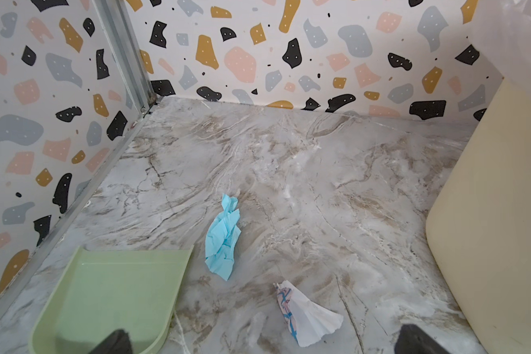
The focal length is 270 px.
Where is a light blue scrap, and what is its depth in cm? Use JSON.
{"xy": [224, 232], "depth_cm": 30.8}
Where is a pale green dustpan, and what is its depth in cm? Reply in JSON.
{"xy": [116, 289], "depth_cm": 28.4}
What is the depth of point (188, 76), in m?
0.511
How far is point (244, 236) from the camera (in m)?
0.321
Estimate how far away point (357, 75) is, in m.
0.456
